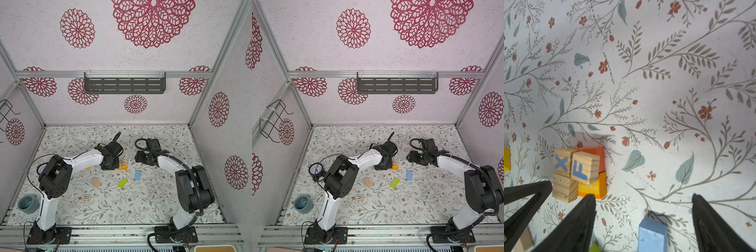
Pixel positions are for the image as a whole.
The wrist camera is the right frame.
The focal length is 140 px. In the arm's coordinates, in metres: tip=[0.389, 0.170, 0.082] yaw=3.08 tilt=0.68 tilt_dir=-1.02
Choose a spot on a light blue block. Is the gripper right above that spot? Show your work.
Light blue block: pixel (652, 233)
Where the gripper would land: (668, 176)
Error right in the image ≈ -0.015 m
Error up in the image ≈ -0.053 m
Image right, in the arm's axes = (cos(yaw), sin(yaw)) = (cos(3.08), sin(3.08)) = (-0.998, 0.062)
Image up, in the arm's axes = (-sin(yaw), cos(yaw)) = (-0.062, -0.998)
Move = error right * image right + error up * image up = -0.015 * (-0.998, 0.062) + (-0.053) * (-0.062, -0.998) = (0.018, 0.052) m
Target = tip + move = (0.389, 0.170) + (0.018, 0.052) = (0.407, 0.222) m
Length of the move = sqrt(0.018^2 + 0.052^2) = 0.055 m
Lined up (within 0.02 m)? 0.055 >= 0.02, so no
